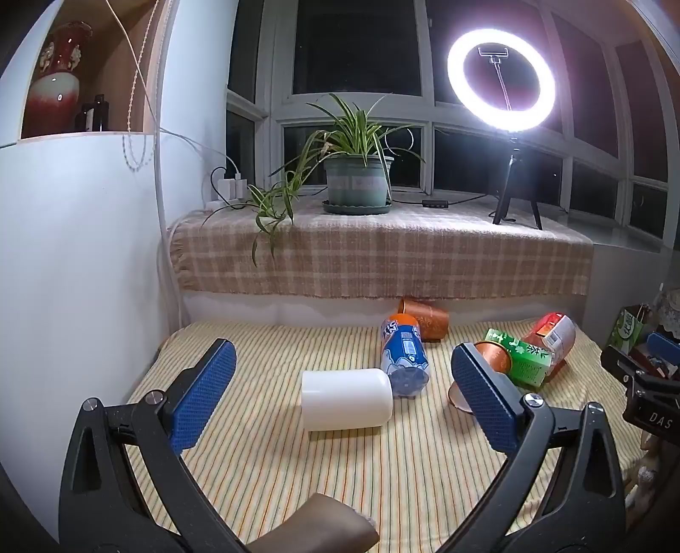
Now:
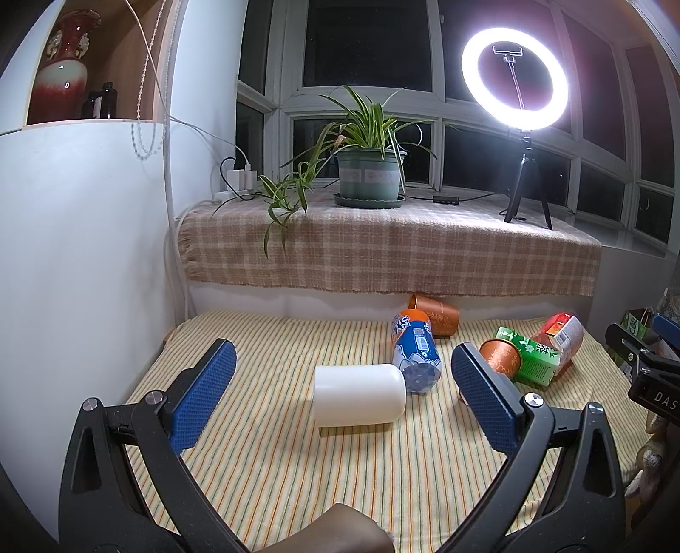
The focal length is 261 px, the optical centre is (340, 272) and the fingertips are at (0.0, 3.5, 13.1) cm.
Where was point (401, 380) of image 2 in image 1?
[387, 384]
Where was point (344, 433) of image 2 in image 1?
[334, 437]
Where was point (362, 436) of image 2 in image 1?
[351, 440]
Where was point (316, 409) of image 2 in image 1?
[305, 413]
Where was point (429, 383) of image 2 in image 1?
[418, 387]
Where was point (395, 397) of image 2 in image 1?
[382, 401]
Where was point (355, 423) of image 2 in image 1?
[344, 427]
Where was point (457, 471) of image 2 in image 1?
[447, 474]
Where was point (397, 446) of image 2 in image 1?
[386, 449]
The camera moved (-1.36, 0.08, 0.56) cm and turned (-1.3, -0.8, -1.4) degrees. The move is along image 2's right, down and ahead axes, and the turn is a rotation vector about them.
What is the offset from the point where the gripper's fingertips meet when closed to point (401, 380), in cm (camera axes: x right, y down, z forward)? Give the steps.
Same point in image 1: (387, 384)
Lens distortion: too large to triangulate
Depth by eye ≈ 26.6 cm
Right of the camera ≈ 6.8 cm
Down from the camera ≈ 12.0 cm
Offset = (right, down, depth) - fingertips = (6.8, 12.0, 26.6) - (0.0, 3.5, 13.1) = (6.8, 8.5, 13.5) cm
Is that point where the fingertips would close? no
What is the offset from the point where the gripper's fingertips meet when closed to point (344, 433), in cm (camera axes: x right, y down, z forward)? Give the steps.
Same point in image 1: (334, 437)
Lens distortion: too large to triangulate
Depth by eye ≈ 26.6 cm
Right of the camera ≈ 0.6 cm
Down from the camera ≈ 19.0 cm
Offset = (right, down, depth) - fingertips = (0.6, 19.0, 26.6) - (0.0, 3.5, 13.1) = (0.6, 15.5, 13.5) cm
Is that point where the fingertips would close? no
